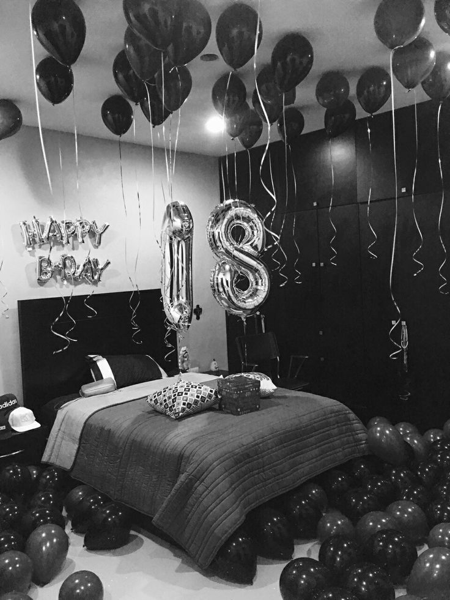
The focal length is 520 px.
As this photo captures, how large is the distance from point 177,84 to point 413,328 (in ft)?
8.65

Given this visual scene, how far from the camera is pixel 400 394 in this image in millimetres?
4176

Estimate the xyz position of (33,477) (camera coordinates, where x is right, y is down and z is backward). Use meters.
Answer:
(-1.18, 1.09, -3.20)

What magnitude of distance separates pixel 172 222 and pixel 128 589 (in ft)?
5.51

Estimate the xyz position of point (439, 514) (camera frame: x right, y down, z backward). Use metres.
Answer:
(1.05, 1.05, -2.55)

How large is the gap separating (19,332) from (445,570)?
10.4 ft

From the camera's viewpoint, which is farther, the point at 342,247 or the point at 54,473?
the point at 342,247

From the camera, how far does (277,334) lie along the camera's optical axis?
5105mm

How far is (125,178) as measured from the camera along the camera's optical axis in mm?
4672

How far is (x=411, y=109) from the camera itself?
4.07 metres

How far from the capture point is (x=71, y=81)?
2.72 metres

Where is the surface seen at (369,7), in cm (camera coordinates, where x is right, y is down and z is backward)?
(69, -140, -248)

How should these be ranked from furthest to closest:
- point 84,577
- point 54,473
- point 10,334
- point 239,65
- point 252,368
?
1. point 252,368
2. point 10,334
3. point 54,473
4. point 239,65
5. point 84,577

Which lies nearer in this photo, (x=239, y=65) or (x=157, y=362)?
(x=239, y=65)

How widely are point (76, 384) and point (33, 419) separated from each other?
24.9 inches

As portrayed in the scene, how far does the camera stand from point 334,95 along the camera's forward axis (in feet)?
10.9

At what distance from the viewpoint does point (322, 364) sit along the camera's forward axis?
4.77 metres

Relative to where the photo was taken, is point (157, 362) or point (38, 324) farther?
point (157, 362)

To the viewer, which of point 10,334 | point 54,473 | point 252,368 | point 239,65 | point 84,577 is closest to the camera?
point 84,577

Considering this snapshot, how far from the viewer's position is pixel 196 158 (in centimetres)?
529

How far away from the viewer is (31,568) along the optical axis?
228cm

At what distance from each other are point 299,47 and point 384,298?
7.57ft

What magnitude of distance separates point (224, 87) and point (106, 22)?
82 cm
